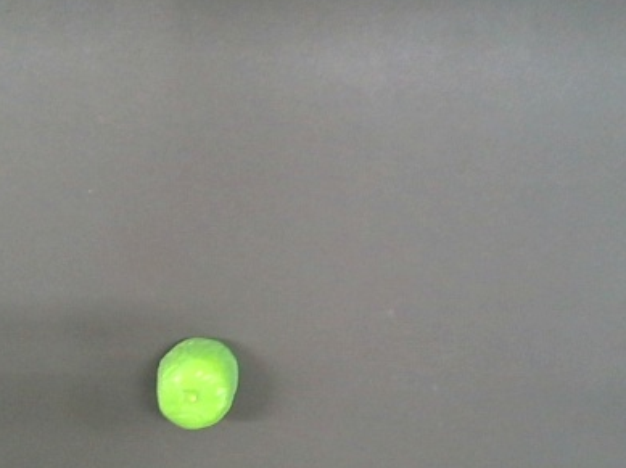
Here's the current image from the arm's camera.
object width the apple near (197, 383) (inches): 3
